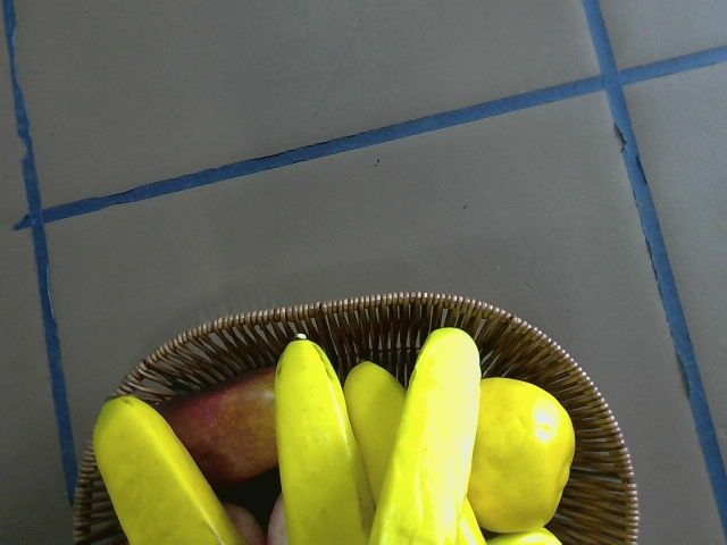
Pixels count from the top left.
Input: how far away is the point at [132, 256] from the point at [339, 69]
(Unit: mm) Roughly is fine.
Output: 191 millimetres.
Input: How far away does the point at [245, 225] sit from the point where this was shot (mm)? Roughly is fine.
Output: 355 millimetres.
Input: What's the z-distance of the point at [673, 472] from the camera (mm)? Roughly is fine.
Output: 318 millimetres.
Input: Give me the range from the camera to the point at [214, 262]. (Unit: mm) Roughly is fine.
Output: 355 millimetres.
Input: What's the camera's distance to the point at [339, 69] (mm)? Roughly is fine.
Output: 358 millimetres.
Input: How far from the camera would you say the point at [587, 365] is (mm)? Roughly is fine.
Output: 327 millimetres.
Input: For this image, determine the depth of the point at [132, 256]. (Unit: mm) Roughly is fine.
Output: 361 millimetres.
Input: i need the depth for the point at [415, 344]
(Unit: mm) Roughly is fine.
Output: 322 millimetres.
